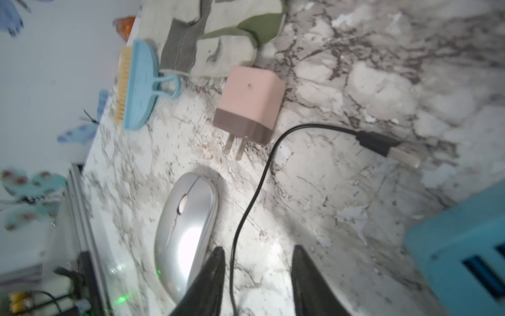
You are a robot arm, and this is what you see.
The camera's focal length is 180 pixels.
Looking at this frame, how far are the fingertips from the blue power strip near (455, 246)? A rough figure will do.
8 cm
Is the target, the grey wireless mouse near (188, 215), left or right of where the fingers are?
Left
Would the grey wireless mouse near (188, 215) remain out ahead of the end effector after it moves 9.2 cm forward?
No
